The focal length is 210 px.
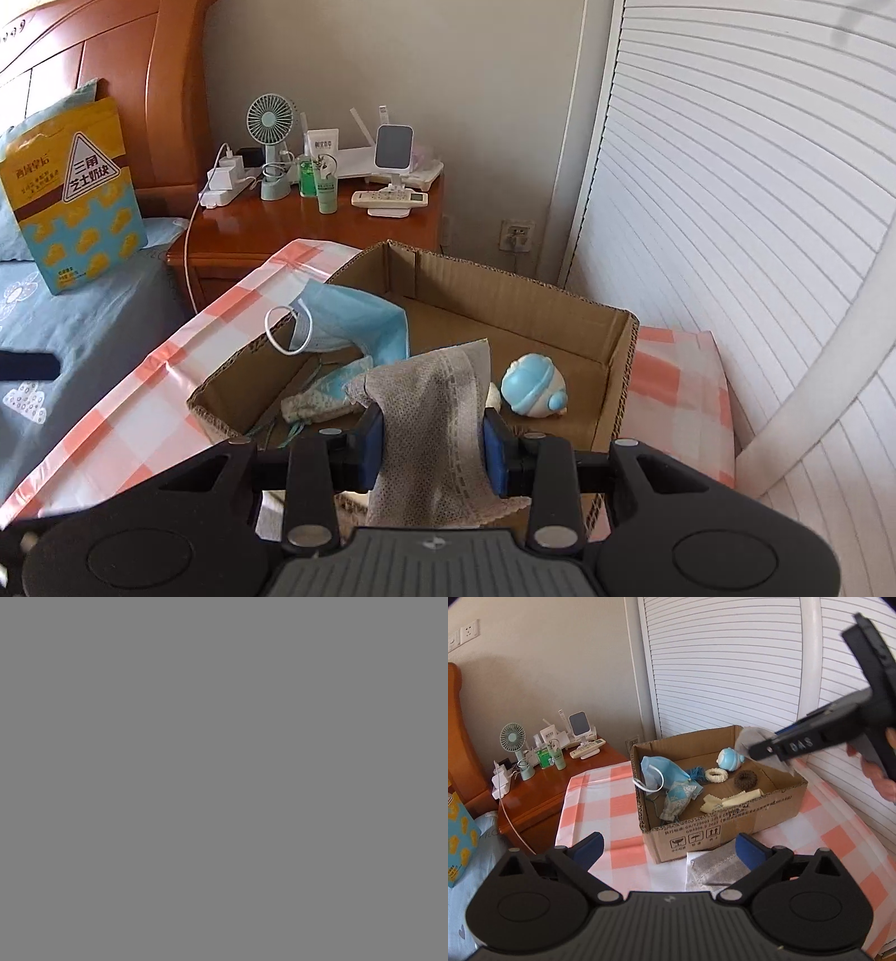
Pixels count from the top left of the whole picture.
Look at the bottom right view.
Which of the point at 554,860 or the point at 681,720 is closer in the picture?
the point at 554,860

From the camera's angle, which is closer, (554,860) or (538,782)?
(554,860)

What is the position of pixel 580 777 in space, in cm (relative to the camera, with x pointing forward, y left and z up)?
(49.6, 22.5, 2.0)

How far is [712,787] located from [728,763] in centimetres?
5.8

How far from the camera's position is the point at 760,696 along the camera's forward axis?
21.19 inches

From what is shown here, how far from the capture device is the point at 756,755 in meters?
0.195

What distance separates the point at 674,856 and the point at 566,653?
0.906 meters

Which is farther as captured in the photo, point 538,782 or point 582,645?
point 582,645

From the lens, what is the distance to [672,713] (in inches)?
37.15

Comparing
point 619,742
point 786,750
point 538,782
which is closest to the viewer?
point 786,750

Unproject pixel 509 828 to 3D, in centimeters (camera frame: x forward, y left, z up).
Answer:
(47.1, 47.0, -12.5)

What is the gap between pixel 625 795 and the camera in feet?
1.393

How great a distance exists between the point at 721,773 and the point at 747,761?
0.283 ft

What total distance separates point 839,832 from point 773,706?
39.8 cm

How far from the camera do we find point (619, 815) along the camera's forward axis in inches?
14.94

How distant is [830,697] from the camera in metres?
0.335

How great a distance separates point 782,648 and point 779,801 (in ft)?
1.383

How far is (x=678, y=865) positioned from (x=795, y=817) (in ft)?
0.723

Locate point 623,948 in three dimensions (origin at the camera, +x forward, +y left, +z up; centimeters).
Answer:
(3.8, 1.1, -4.0)

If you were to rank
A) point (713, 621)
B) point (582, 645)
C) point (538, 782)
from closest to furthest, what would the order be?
point (713, 621)
point (538, 782)
point (582, 645)

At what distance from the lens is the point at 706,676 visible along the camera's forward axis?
0.669 m

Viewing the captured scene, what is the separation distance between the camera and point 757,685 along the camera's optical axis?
527mm

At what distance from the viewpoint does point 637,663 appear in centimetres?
89.3
